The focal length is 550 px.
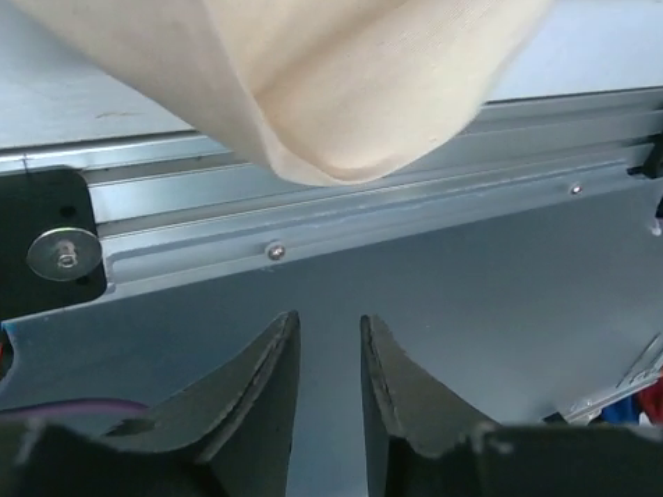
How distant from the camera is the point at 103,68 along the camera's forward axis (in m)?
0.206

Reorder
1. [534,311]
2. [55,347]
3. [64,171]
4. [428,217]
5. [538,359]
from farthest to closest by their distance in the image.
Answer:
[538,359] → [534,311] → [428,217] → [55,347] → [64,171]

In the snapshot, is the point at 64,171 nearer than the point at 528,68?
Yes

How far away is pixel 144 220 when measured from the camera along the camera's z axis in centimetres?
25.7

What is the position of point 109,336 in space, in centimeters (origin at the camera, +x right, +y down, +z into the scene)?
(-11.8, 4.7, 29.4)

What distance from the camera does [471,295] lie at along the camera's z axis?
441 millimetres

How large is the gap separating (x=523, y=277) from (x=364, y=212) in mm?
208

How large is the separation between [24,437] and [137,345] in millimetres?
293

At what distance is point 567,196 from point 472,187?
107 mm

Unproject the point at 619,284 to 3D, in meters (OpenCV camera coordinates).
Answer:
(0.306, 0.039, 0.569)

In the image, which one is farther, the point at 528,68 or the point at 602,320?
the point at 602,320

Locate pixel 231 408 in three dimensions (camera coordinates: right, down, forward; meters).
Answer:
(-0.015, 0.024, 0.081)

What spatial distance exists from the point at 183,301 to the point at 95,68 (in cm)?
13.6

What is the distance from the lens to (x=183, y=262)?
28.4 cm

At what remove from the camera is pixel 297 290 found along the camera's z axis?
339 millimetres

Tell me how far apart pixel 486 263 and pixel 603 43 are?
17.2 cm

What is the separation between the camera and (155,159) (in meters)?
0.240

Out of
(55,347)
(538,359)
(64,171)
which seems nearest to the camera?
(64,171)

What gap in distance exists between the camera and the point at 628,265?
0.547 m

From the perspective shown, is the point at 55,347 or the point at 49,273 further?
the point at 55,347

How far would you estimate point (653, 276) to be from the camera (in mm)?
600

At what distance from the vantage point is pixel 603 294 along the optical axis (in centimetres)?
56.6

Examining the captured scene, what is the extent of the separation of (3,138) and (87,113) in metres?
0.031
